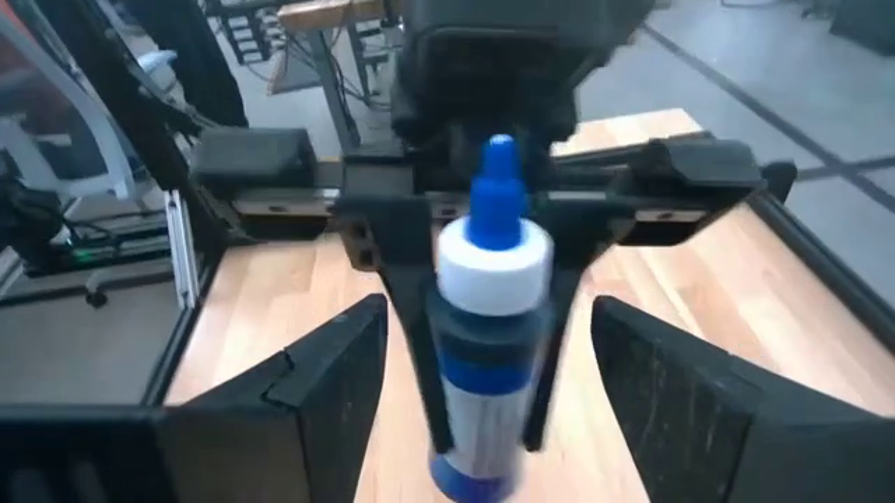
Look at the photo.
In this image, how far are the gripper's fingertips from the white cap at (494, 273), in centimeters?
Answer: That's about 1.6 centimeters.
